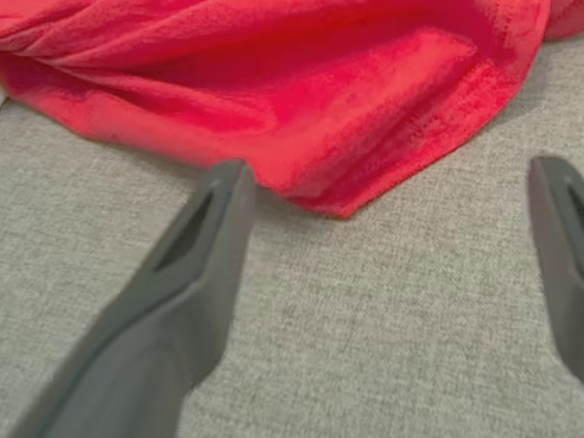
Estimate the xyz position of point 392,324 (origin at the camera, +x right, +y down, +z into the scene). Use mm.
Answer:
(27, 28, 189)

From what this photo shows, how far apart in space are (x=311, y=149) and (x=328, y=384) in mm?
64

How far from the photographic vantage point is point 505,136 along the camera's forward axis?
22.1cm

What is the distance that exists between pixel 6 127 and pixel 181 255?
218mm

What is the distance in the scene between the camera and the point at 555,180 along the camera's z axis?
0.096 meters

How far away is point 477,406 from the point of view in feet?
0.559

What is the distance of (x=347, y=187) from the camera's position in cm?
21.2

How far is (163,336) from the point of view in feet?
0.269

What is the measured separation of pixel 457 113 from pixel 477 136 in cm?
1.0

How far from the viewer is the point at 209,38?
242 millimetres

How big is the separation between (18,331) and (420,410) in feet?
0.398

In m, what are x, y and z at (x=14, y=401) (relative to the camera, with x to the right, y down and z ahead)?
(-0.075, 0.049, 0.205)

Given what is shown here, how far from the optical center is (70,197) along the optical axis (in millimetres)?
248

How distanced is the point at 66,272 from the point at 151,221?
0.097 feet

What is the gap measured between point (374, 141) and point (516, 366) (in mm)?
76

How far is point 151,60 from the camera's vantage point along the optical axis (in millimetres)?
258

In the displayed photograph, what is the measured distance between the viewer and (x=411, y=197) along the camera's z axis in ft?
0.698

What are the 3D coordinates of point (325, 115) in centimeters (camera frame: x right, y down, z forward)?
(1.1, -3.3, 21.6)
